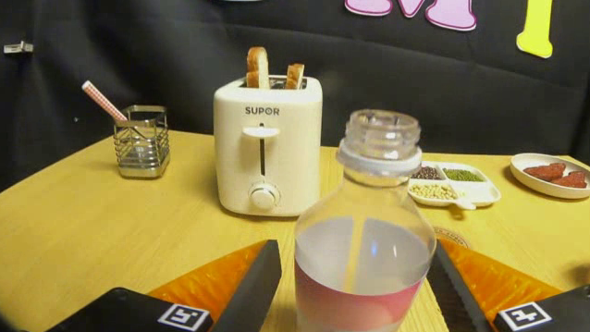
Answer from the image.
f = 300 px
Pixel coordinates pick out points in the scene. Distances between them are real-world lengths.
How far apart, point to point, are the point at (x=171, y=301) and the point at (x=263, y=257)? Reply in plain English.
Roughly 52 millimetres.
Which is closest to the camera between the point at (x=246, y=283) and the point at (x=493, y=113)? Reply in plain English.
The point at (x=246, y=283) is closer to the camera.
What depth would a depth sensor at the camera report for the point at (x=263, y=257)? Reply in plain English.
135 millimetres.
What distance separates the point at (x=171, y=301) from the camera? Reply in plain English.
Depth: 96 millimetres.
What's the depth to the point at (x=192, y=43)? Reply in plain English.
Its depth is about 590 millimetres.
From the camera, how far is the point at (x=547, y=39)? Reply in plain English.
Roughly 596 millimetres.
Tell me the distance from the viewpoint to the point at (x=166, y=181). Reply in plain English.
The camera is 414 millimetres from the point at (x=166, y=181).
